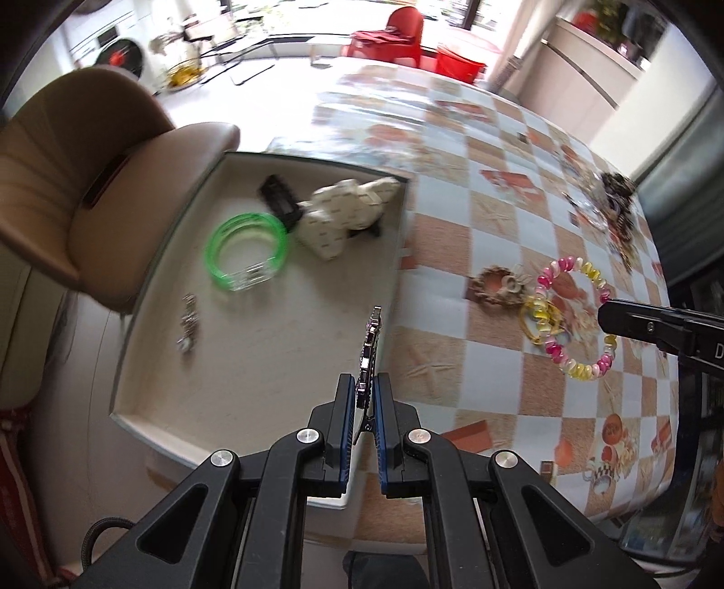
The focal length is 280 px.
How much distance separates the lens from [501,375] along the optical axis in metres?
0.24

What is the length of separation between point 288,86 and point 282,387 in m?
1.82

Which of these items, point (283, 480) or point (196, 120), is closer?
point (283, 480)

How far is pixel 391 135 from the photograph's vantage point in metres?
0.33

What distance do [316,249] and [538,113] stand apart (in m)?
1.79

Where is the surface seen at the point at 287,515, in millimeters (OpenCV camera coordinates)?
(-18, 47, 49)

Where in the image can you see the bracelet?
(575, 313)

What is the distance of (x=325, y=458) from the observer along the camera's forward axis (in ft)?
0.25

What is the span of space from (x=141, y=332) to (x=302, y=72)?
1978 mm

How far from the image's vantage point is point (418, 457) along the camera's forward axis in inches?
2.94

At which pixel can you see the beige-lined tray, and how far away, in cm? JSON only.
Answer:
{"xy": [272, 363], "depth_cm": 21.6}

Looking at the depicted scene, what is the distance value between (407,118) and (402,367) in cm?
36.1

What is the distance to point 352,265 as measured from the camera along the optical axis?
0.25m

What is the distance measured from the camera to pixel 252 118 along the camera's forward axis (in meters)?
1.14

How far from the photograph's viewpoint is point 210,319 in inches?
8.70

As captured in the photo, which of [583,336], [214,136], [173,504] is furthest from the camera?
[214,136]

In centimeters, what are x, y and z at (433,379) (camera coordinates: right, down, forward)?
(5.9, 6.0, 23.1)

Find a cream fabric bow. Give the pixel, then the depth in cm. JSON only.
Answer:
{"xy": [344, 213], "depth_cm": 21.9}

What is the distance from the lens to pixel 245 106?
3.850 feet

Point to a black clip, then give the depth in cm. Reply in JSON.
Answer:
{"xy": [278, 195], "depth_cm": 25.8}

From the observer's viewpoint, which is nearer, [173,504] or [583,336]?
[173,504]
